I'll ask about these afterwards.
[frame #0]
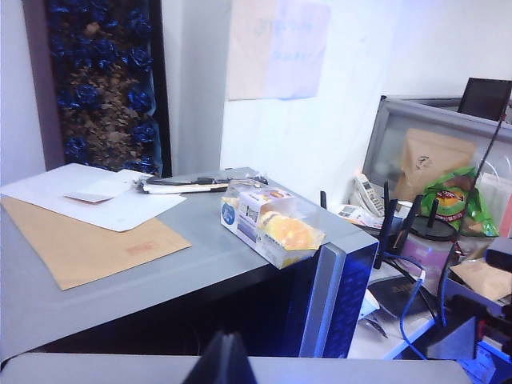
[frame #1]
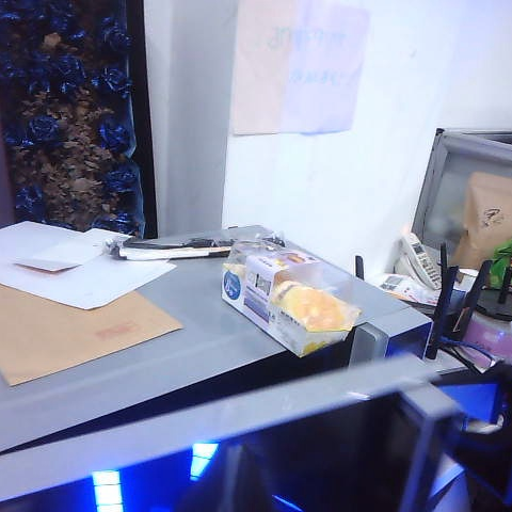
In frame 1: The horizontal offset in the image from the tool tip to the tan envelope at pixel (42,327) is 19.4 cm left.
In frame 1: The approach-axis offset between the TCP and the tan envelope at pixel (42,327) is 26.2 cm.
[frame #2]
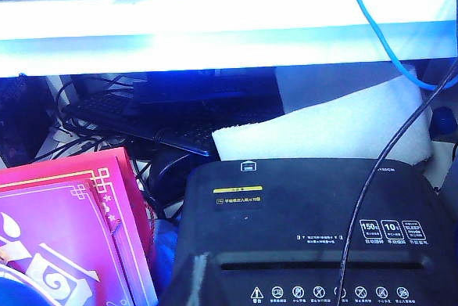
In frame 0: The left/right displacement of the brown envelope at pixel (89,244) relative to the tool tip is 18.8 cm left.
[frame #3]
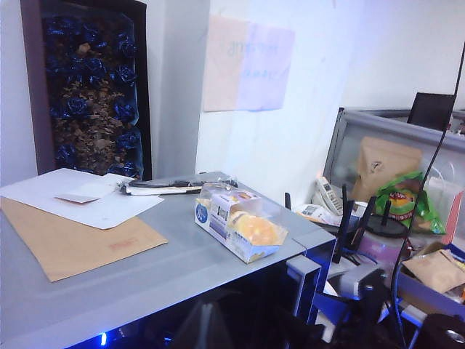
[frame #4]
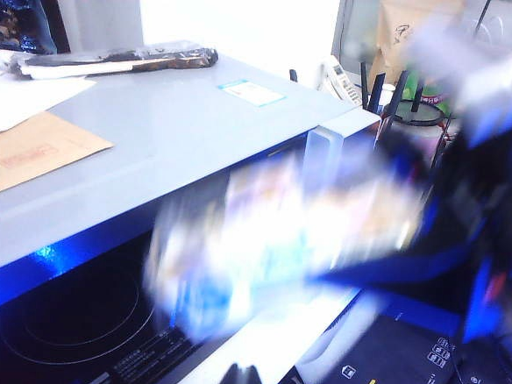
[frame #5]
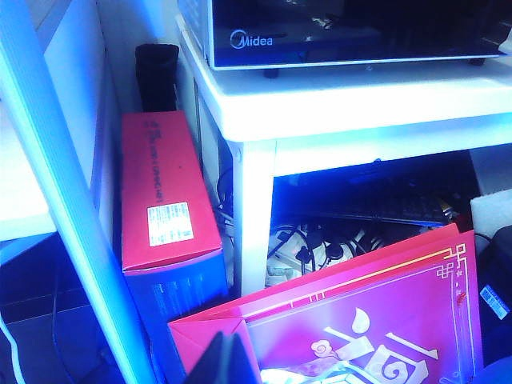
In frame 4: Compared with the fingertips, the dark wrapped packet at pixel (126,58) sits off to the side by 16.3 cm left.
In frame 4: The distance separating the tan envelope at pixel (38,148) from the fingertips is 26.1 cm.
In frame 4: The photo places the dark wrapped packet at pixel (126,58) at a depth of 43.3 cm.
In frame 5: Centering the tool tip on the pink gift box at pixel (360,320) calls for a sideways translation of 13.5 cm right.
